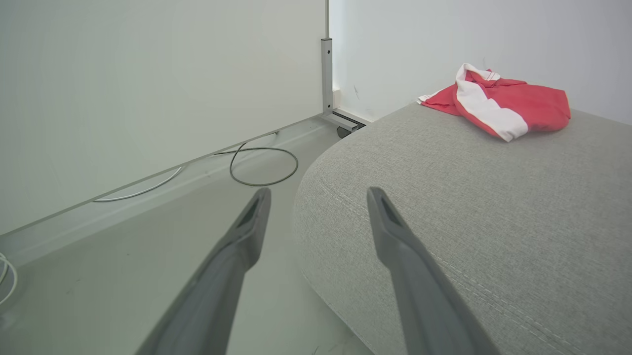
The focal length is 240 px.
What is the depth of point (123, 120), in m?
0.574
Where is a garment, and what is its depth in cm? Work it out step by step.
Position in the image: (498, 103)
Edges: (441, 90), (567, 125)
Size in pixels = sqrt((567 - 441)^2 + (125 - 90)^2) = 131 px
True size: about 19.5 cm
Distance = focal length * true size / size in pixels = 240 * 19.5 / 131 = 35.7 cm
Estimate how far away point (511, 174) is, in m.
0.266
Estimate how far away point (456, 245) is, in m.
0.222
